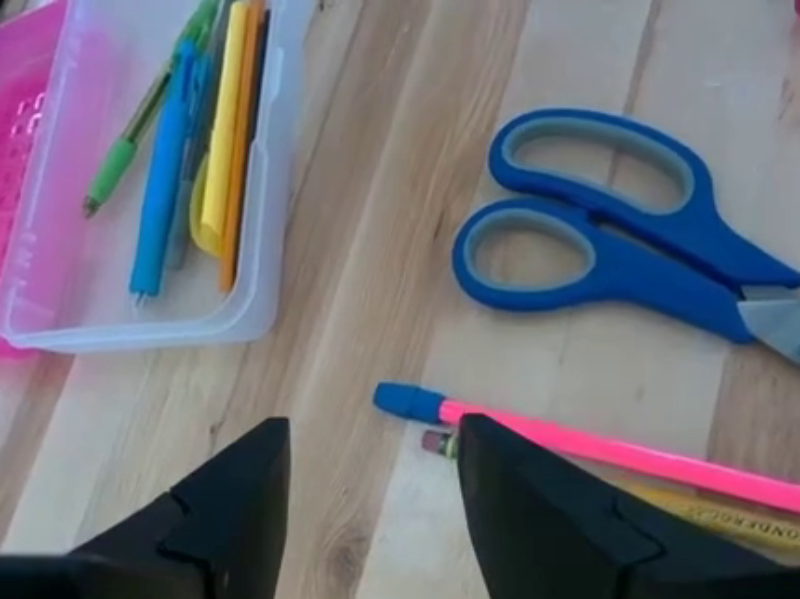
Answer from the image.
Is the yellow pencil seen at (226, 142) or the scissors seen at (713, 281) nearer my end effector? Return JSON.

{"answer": "scissors"}

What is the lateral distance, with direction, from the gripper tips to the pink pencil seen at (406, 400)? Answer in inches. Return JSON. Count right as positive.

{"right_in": 0.7}

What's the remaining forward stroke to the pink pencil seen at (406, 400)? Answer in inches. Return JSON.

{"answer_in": 3.5}

